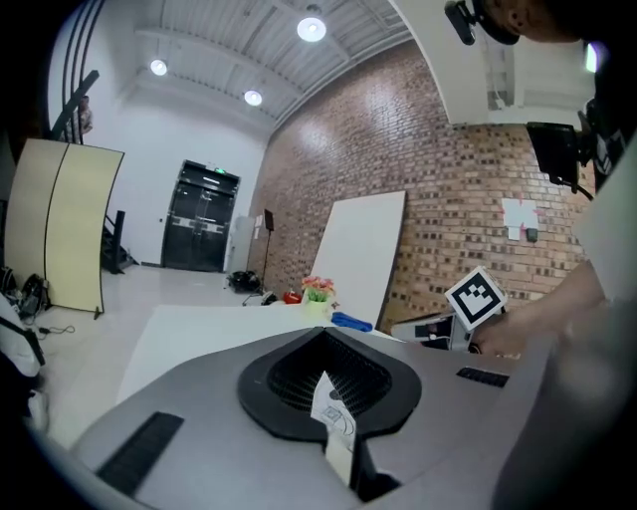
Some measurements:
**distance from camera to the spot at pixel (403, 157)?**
About 1.30 m

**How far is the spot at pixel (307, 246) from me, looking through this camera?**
About 2.23 m

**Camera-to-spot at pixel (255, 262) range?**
About 3.64 m

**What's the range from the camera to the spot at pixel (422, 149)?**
About 1.16 m

